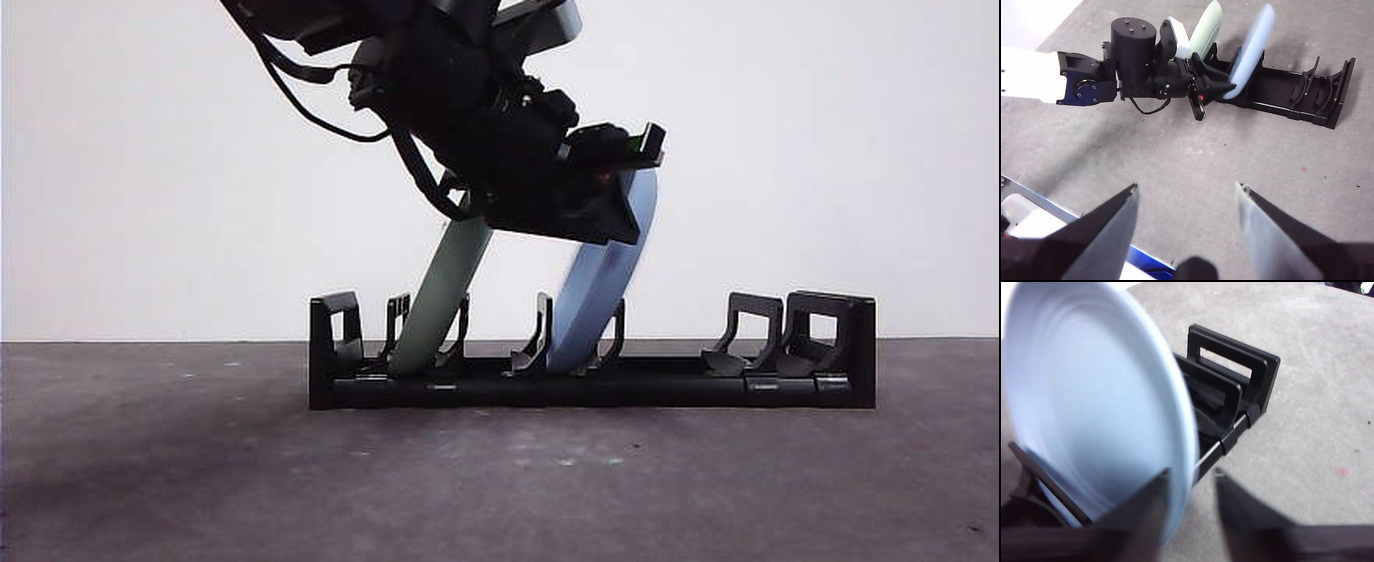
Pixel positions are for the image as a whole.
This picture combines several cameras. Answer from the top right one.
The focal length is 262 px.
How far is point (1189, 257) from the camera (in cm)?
45.6
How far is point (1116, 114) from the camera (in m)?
0.664
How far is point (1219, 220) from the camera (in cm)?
47.6
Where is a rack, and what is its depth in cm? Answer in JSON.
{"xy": [1292, 93], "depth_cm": 57.1}
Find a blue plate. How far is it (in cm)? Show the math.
Location: (1252, 49)
Endpoints: (1240, 49), (1259, 58)
Span in pixels = sqrt((1259 - 1240)**2 + (58 - 49)**2) = 21 px
Actual span ~ 3.9 cm
Depth = focal length * actual span / span in pixels = 262 * 3.9 / 21 = 48.7 cm
